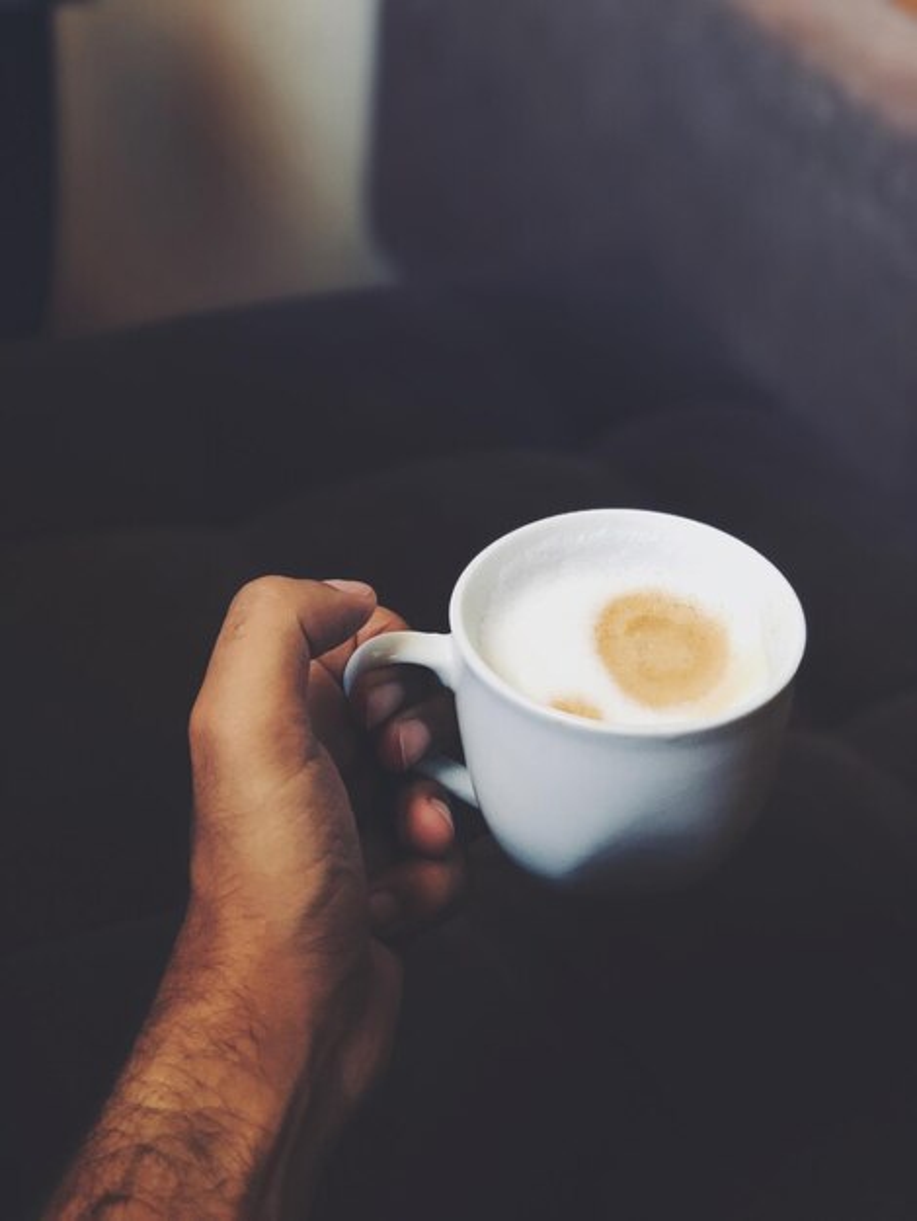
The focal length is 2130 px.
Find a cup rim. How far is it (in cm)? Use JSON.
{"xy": [609, 728], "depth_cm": 51.5}
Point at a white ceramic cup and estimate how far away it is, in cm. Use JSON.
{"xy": [598, 763], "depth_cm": 52.3}
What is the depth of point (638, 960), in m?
0.612
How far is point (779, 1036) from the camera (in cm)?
59.7
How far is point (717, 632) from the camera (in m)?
0.590
